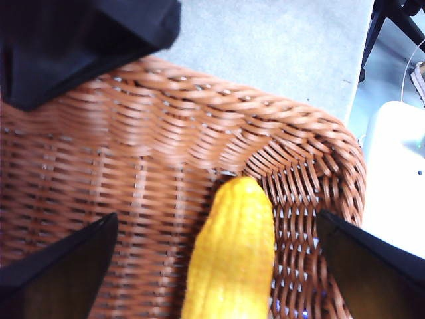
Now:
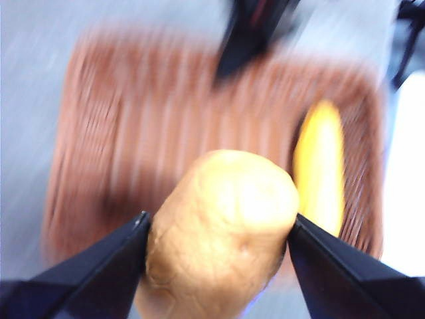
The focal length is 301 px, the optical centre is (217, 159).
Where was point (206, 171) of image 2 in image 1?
moved
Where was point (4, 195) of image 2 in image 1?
out of view
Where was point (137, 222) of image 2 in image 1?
on the gripper
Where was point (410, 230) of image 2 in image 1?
out of view
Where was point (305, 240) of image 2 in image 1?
on the gripper
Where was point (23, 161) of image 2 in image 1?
out of view
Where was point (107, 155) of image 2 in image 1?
out of view
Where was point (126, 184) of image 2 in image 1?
out of view
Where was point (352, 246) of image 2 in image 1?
on the gripper
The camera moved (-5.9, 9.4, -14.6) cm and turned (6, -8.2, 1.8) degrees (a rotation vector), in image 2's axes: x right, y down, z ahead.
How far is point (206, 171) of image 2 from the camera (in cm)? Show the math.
Match in image 1: it moved, so can't triangulate
Depth ≈ 10.9 cm
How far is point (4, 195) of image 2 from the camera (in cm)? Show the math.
Match in image 1: out of view, so can't triangulate
Depth ≈ 37.1 cm
